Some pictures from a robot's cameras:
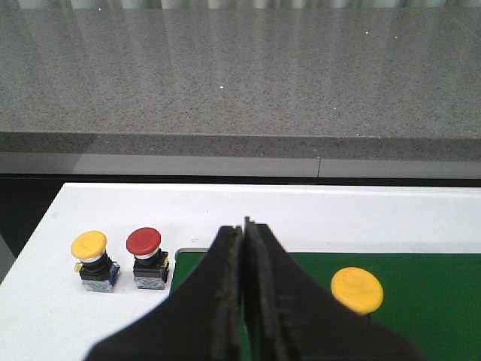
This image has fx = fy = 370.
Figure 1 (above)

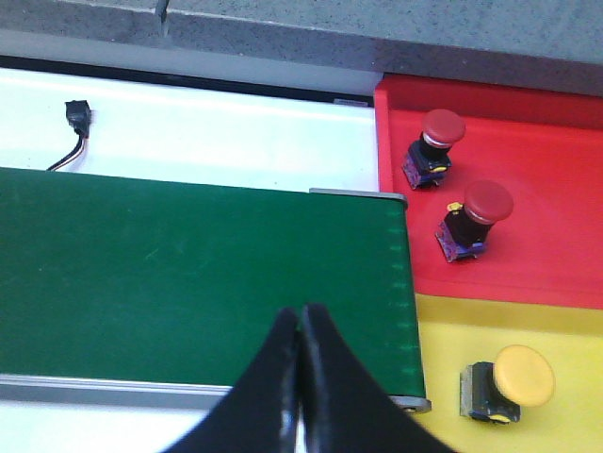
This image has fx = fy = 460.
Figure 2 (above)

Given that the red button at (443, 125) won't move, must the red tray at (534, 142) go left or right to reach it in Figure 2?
Left.
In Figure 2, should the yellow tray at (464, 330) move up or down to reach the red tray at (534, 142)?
Up.
